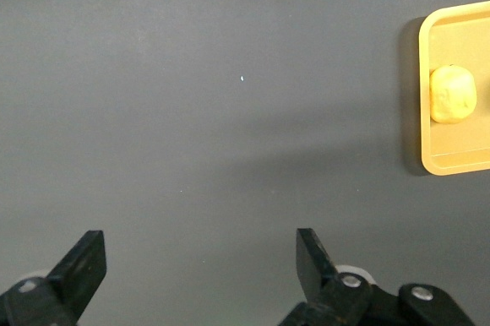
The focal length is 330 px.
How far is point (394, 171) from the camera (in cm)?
56.3
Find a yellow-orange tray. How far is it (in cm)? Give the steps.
Position in the image: (454, 34)
Edges: (454, 7), (454, 173)
Span in pixels = 173 - 7 = 166 px
Real span ~ 26.2 cm
Depth = focal length * real span / span in pixels = 330 * 26.2 / 166 = 52.1 cm
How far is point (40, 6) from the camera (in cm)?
50.8
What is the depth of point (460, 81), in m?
0.48
